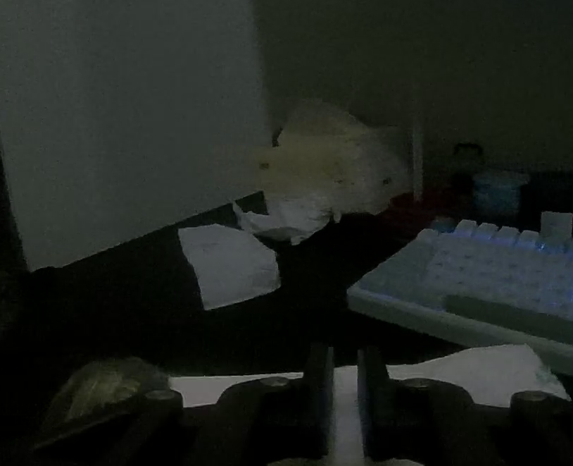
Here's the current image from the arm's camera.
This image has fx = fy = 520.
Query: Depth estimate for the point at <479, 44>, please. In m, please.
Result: 0.515m
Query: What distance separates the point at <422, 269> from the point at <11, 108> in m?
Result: 1.033m
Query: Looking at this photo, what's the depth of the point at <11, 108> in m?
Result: 1.051m
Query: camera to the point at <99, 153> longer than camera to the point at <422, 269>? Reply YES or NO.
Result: YES
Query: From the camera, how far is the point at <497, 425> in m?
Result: 0.080m
